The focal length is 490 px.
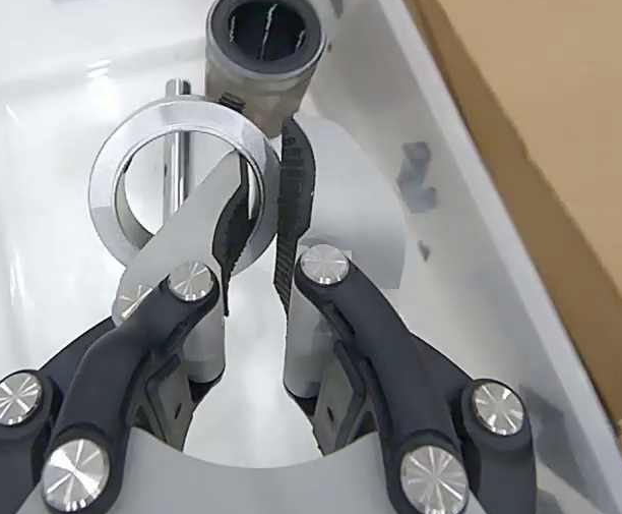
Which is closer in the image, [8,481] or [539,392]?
[8,481]

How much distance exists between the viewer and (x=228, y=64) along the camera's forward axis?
190mm

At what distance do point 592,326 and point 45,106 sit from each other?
26.2 centimetres

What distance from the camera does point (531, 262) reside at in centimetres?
19.0

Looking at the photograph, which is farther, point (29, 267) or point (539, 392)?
point (29, 267)

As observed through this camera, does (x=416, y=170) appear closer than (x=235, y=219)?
No

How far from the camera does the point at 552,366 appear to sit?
17.0 cm

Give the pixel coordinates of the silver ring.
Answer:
(111, 186)

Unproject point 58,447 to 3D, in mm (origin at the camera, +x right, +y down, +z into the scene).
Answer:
(-32, 23, 64)

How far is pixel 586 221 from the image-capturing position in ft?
0.721

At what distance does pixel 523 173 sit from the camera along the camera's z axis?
0.564ft

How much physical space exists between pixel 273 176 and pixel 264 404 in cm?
14.4

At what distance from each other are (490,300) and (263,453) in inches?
4.76

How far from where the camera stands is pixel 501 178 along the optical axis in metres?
0.183

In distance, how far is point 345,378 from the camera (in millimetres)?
89

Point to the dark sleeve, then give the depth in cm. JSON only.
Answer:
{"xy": [265, 43], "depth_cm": 21.2}

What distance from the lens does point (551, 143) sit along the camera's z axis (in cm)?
22.5

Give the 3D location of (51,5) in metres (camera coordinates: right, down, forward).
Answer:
(-0.124, -0.113, 0.201)

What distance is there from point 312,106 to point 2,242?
6.66 inches

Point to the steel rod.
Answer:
(173,93)
